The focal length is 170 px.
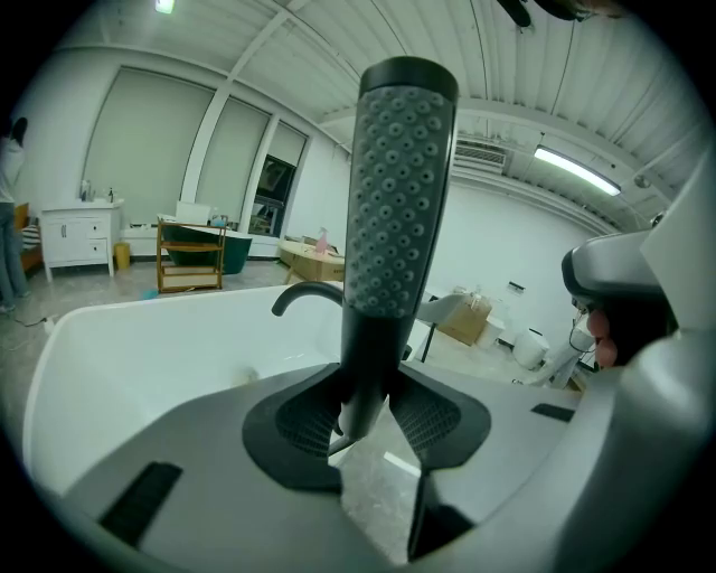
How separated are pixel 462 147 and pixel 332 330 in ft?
9.198

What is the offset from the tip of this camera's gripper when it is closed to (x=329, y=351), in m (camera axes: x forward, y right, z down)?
(0.951, -0.211, 0.390)

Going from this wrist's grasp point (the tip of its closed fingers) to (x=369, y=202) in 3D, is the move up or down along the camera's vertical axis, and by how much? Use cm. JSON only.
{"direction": "up", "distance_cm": 8.1}

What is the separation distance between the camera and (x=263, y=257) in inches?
109.59

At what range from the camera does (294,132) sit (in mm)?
2277

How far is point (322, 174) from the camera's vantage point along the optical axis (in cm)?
296.3

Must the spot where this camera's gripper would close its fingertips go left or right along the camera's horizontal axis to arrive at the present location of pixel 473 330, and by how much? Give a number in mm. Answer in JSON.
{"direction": "right", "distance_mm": 1529}

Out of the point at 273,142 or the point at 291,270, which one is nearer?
the point at 291,270

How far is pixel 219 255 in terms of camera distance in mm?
1473

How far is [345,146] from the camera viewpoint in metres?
2.837

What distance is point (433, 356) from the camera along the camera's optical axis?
1598 mm

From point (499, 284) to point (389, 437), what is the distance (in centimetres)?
288.8

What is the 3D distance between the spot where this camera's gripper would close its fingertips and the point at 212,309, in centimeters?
73.4

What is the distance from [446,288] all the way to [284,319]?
9.311 ft

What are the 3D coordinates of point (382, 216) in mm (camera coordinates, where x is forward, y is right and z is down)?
(52, 7, -22)

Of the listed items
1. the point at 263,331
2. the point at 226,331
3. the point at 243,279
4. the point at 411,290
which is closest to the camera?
the point at 411,290

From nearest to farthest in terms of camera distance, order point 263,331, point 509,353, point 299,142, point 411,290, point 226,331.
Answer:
1. point 411,290
2. point 226,331
3. point 263,331
4. point 509,353
5. point 299,142

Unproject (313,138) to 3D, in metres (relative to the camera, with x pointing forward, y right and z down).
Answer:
(2.470, -0.853, -2.689)

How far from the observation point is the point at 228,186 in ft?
6.256

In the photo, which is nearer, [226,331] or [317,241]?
[226,331]

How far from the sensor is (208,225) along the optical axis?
1.260 meters

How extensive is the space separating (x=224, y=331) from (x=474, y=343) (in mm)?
2840

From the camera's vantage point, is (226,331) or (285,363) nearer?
(226,331)

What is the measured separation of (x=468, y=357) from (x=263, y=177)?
12.999 feet

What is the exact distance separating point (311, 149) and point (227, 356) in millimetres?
3429

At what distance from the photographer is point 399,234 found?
5.3cm

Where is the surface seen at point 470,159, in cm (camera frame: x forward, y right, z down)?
(188.0, 160.8, -183.6)
